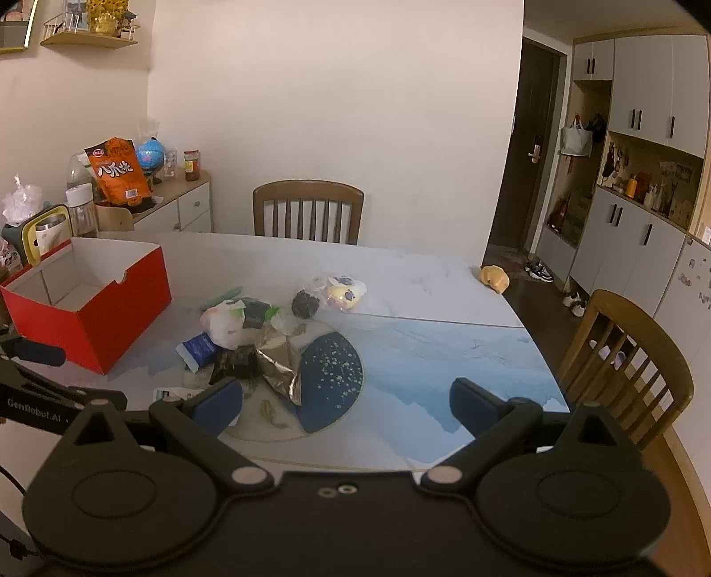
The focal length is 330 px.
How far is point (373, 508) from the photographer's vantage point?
49mm

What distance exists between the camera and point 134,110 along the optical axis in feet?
3.328

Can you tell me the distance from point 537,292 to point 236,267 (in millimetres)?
2448

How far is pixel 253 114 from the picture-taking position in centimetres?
115.6

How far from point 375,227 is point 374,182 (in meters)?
0.205

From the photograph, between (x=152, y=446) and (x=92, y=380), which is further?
(x=92, y=380)

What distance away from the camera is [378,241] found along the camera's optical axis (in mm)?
1447

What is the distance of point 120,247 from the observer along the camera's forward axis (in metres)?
0.485

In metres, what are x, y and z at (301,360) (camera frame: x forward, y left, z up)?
(0.443, 0.066, -0.076)

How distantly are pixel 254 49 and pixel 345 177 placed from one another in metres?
0.689

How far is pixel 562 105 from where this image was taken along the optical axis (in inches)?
82.32

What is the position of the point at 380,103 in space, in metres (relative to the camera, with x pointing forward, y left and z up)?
(1.127, -0.123, 0.796)

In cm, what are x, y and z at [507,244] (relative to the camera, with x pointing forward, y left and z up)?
(303.5, -159.4, 61.2)

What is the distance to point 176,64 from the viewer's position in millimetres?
1008

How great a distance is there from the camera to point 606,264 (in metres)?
1.788

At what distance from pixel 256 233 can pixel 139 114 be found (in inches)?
31.81

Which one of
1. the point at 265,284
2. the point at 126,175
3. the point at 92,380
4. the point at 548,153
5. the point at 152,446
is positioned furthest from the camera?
the point at 548,153

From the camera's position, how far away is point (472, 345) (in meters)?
0.503

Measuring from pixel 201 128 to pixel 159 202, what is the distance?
1.591 feet

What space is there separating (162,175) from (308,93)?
2.423 feet

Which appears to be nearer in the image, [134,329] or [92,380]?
[92,380]

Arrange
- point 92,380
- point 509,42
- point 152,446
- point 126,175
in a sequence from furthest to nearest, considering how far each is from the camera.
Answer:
1. point 509,42
2. point 126,175
3. point 92,380
4. point 152,446

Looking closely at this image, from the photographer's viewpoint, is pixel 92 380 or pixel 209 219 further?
pixel 209 219
